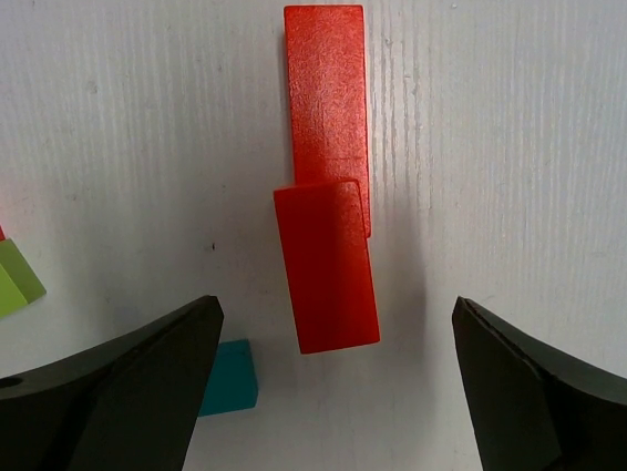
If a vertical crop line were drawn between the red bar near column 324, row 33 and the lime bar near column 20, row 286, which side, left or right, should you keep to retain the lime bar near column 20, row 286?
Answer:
Left
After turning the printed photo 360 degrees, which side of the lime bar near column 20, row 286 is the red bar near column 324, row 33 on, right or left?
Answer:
Right
